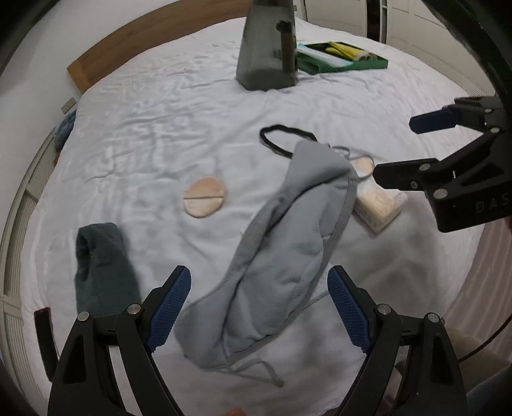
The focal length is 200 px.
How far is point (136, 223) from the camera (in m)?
0.225
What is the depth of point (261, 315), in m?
0.141
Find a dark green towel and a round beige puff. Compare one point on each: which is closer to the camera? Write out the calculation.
Dark green towel: pixel (102, 266), depth ≈ 17.0 cm
Round beige puff: pixel (205, 202), depth ≈ 22.1 cm
Depths: 17.0 < 22.1
Answer: dark green towel
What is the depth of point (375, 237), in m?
0.171
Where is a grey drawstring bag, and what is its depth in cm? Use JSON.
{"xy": [282, 253], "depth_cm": 15.0}
